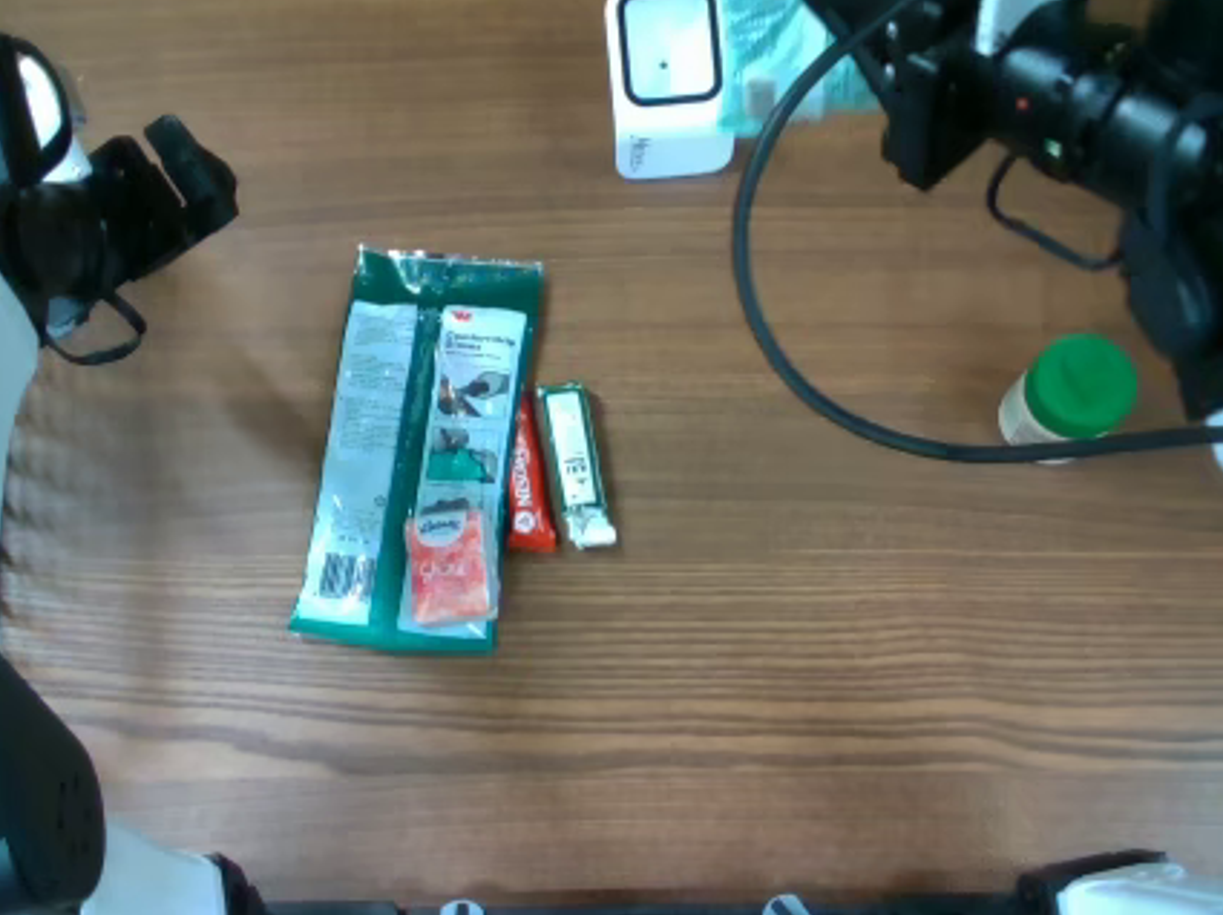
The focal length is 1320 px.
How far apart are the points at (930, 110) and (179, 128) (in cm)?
42.7
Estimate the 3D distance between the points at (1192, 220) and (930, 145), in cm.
12.0
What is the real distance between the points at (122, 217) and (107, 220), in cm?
1.7
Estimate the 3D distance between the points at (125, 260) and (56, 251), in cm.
12.0
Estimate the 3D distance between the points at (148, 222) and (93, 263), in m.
0.053
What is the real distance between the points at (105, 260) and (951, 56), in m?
0.440
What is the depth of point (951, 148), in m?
0.540
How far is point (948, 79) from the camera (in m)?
0.505
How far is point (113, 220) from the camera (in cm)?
70.2
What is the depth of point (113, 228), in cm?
69.9
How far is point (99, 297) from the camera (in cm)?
73.9
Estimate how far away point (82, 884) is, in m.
0.474
